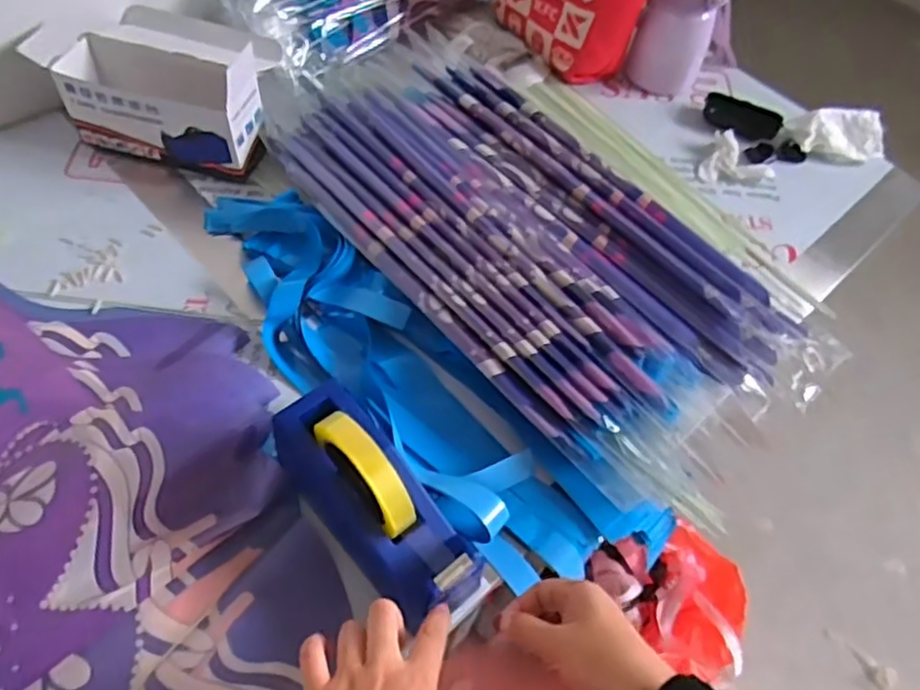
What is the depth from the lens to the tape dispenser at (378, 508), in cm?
55.2
